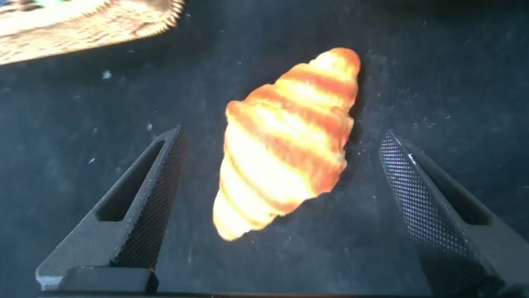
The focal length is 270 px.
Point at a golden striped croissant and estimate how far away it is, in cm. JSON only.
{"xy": [289, 128], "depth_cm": 15.1}
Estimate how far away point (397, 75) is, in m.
0.17
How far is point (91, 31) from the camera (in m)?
0.18
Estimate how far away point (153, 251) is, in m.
0.09
